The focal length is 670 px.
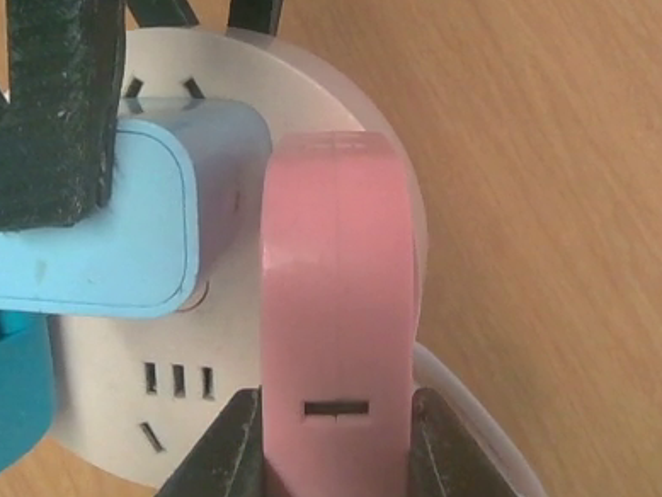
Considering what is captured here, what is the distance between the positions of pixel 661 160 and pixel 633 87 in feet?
0.176

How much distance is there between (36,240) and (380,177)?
0.162ft

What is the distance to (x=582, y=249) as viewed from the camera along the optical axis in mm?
370

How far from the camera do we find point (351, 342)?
0.243 feet

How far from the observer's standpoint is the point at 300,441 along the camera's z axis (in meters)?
0.076

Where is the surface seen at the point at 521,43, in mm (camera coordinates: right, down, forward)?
(119, -128, 406)

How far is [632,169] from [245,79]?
0.336 meters

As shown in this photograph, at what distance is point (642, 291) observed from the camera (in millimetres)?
377

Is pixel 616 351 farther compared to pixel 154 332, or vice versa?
pixel 616 351

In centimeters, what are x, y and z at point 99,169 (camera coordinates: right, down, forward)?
(-3.0, -1.0, 8.6)

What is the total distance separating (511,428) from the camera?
0.318 meters

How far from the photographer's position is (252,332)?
0.143 meters

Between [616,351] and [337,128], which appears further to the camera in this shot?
[616,351]

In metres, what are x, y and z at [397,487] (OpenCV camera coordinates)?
(0.007, 0.027, 0.078)

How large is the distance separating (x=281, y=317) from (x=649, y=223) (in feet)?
1.240

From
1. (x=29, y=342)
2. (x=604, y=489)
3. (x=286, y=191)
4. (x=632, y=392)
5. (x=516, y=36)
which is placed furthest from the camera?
(x=516, y=36)

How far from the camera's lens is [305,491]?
0.077 metres

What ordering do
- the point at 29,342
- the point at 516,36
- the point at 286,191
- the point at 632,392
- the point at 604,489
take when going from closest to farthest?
the point at 286,191 → the point at 29,342 → the point at 604,489 → the point at 632,392 → the point at 516,36

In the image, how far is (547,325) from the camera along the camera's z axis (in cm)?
34.4

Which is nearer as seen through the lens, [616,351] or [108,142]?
[108,142]

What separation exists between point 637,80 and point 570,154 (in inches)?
3.79

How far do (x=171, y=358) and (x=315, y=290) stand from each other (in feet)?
0.274

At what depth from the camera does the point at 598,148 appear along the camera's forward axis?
401mm
